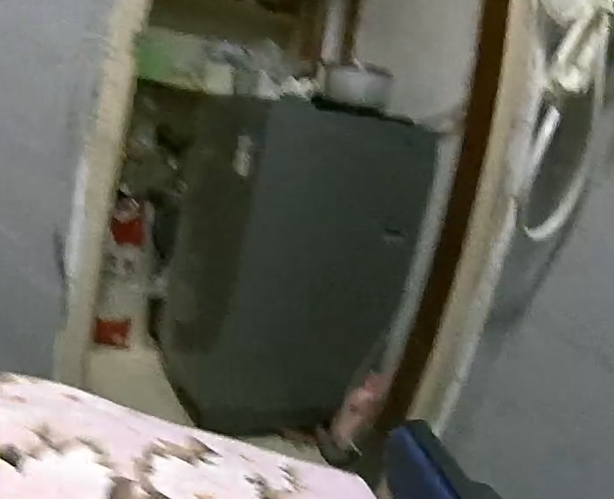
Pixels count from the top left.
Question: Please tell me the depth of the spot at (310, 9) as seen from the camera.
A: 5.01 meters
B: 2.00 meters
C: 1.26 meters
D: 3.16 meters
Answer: B

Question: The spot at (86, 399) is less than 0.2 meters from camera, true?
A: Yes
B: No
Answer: B

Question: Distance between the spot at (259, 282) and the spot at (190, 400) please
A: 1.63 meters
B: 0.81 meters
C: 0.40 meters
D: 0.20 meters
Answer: C

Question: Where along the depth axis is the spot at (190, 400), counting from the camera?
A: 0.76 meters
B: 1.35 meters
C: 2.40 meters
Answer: B

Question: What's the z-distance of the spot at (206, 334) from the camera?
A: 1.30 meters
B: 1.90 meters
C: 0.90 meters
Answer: A

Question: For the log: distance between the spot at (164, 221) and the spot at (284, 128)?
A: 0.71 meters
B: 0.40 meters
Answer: A

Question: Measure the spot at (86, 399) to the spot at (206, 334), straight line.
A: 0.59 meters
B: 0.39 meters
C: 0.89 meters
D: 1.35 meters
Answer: C

